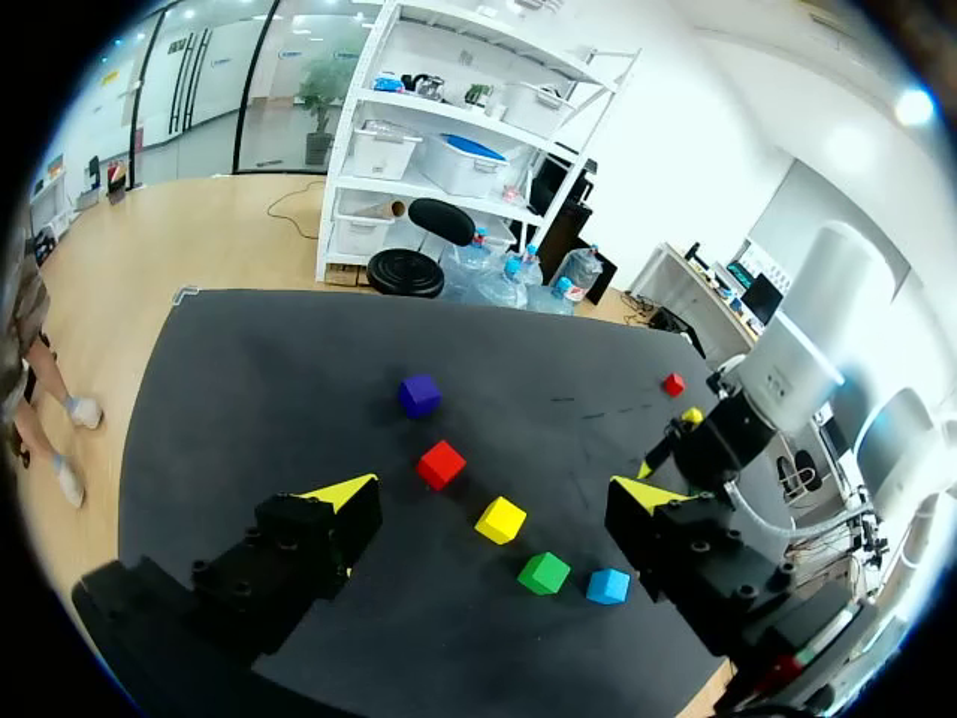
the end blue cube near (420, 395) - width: 39 mm.
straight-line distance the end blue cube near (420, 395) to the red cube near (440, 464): 74 mm.
